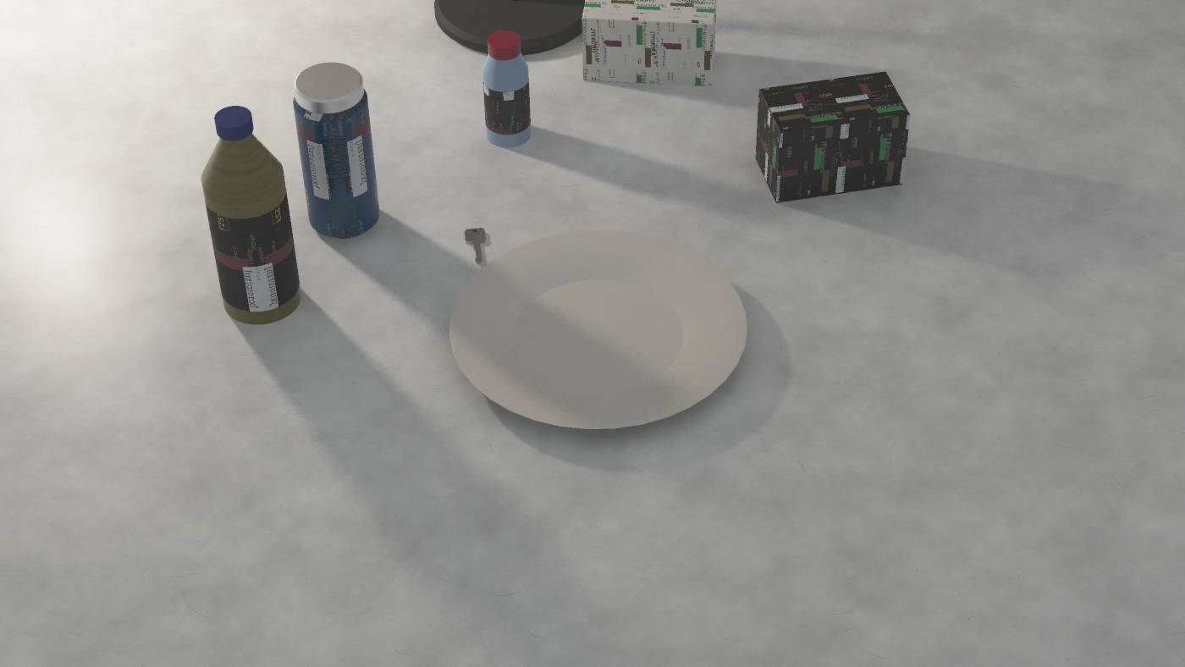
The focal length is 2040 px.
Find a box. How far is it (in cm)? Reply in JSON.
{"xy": [649, 41], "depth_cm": 196.9}
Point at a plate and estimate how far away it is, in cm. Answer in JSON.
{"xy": [598, 329], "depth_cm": 173.0}
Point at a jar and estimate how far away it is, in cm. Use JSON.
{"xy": [336, 150], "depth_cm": 175.8}
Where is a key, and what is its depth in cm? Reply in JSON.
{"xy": [476, 240], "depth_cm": 182.1}
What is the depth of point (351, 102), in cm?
173.8
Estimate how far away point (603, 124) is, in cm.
195.3
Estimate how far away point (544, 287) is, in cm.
177.0
